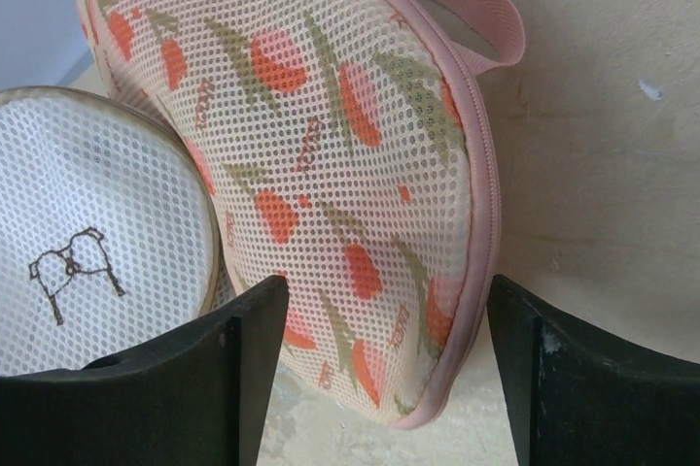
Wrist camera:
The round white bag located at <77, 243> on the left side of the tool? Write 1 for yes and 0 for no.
1
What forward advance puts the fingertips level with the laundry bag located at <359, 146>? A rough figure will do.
3 centimeters
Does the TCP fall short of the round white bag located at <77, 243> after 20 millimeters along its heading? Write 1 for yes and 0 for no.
1
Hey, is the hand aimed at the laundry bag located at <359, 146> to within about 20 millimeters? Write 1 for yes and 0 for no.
0
